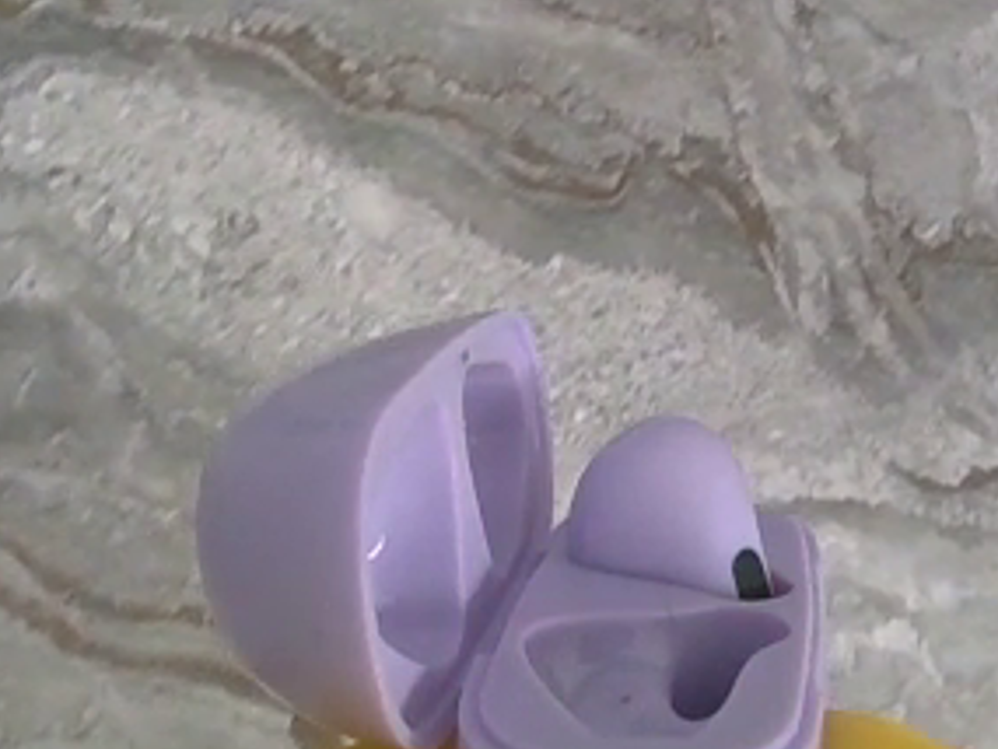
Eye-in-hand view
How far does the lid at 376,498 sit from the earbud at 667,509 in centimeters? Best guess: 2.3cm.
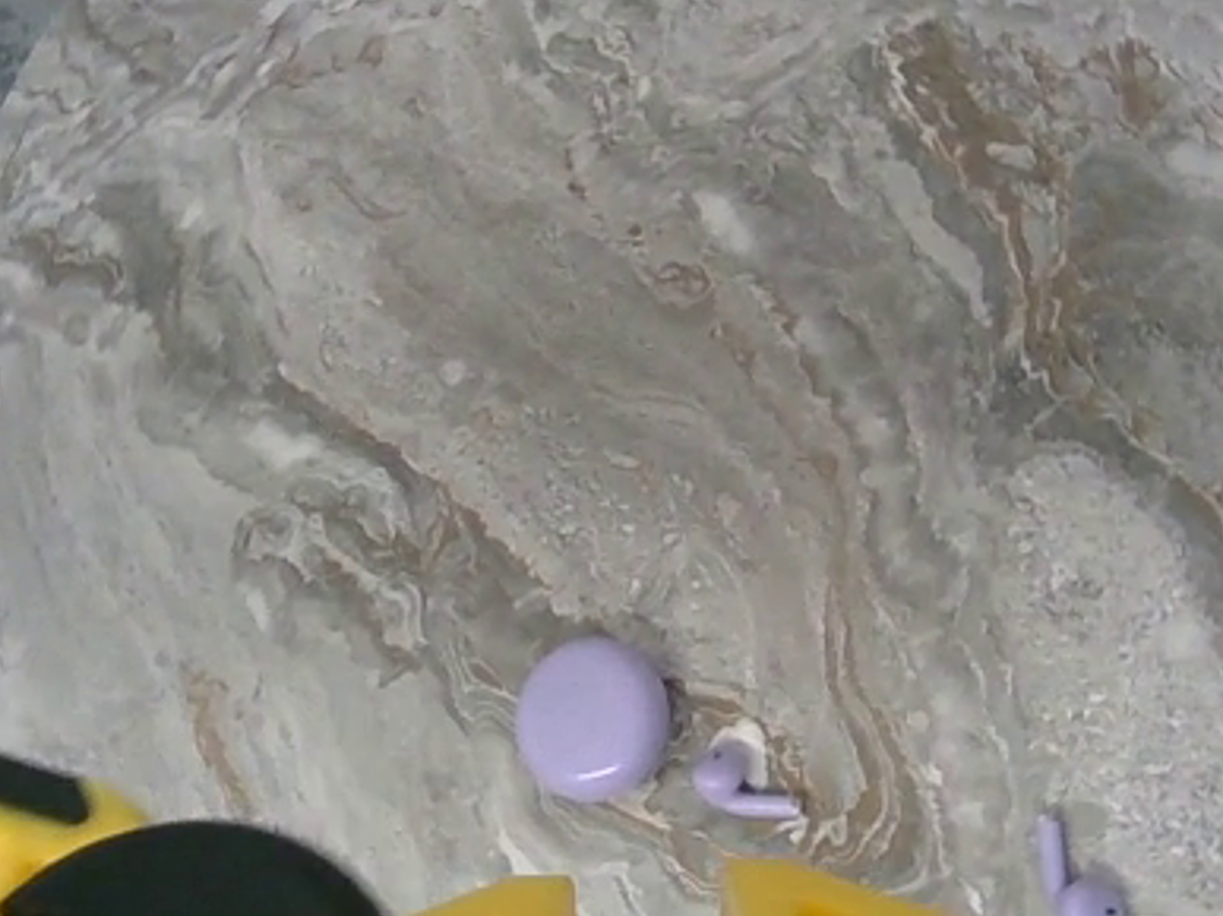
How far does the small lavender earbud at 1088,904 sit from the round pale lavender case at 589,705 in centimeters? Best guess: 14.7cm.
